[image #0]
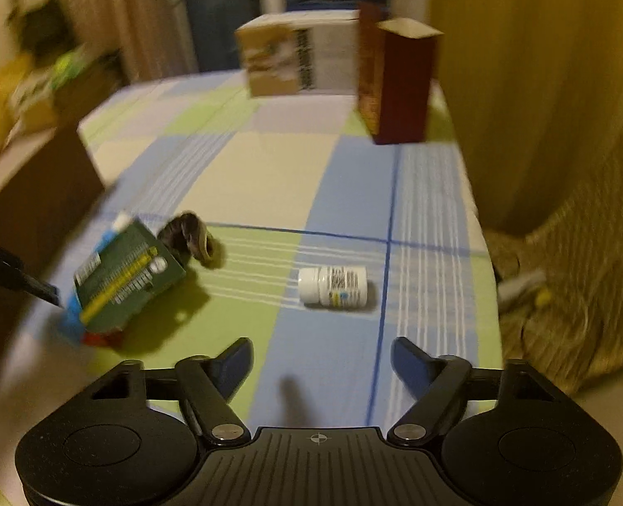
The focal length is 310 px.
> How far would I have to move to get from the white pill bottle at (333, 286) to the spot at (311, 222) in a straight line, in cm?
In the real scene, the white pill bottle at (333, 286) and the spot at (311, 222) are separated by 8.3 cm, point to point.
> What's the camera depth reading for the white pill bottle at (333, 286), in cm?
The distance from the camera to the white pill bottle at (333, 286) comes out to 19.9 cm.
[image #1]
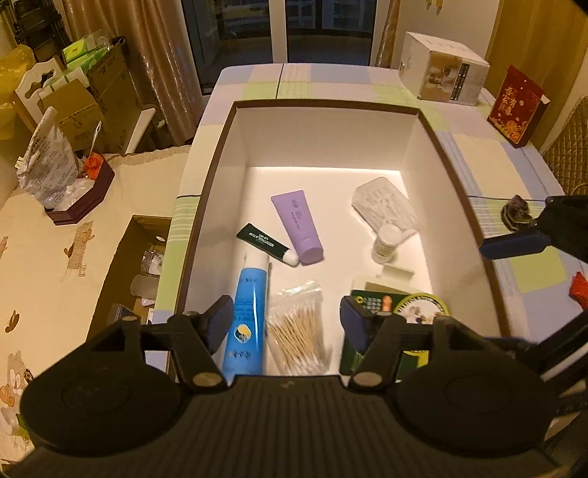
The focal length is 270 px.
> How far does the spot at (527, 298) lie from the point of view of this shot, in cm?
The spot at (527, 298) lies at roughly 25.9 cm from the camera.
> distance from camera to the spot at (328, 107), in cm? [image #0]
From the lens, the spot at (328, 107) is about 39.4 cm away.
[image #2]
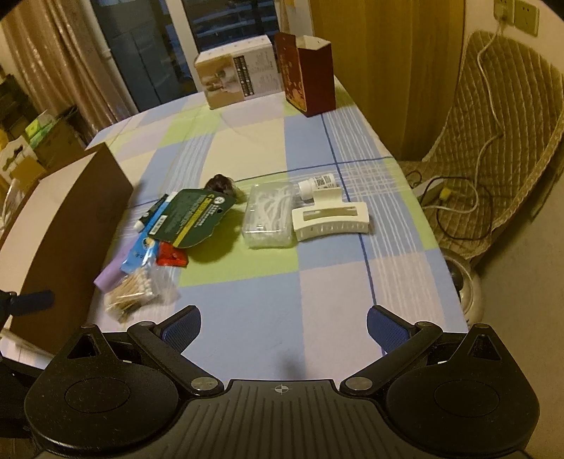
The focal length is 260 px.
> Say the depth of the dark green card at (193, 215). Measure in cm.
The z-distance from the camera to the dark green card at (193, 215) is 30.3 cm.
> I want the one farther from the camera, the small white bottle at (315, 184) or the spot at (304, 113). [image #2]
Of the pair the small white bottle at (315, 184) and the spot at (304, 113), the one farther out is the spot at (304, 113).
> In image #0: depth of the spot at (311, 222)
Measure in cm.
Seen from the camera, the spot at (311, 222) lies at a depth of 26.4 cm.
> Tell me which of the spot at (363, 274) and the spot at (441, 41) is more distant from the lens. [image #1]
Of the spot at (363, 274) and the spot at (441, 41), the more distant from the viewpoint is the spot at (441, 41).
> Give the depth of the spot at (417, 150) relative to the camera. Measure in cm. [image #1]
Seen from the camera, the spot at (417, 150) lies at a depth of 29.3 cm.
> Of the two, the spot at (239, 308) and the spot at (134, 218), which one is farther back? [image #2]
Comparing the spot at (239, 308) with the spot at (134, 218), the object at greater depth is the spot at (134, 218).
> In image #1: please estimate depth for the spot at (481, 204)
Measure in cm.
The camera depth at the spot at (481, 204) is 33.3 cm.
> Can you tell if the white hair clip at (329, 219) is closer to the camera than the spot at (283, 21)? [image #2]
yep
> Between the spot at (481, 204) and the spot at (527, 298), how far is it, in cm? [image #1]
The actual distance between the spot at (527, 298) and the spot at (481, 204) is close to 15.3 cm.
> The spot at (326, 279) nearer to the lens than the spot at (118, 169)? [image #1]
yep
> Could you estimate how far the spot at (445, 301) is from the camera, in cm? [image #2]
The z-distance from the camera to the spot at (445, 301) is 22.4 cm.
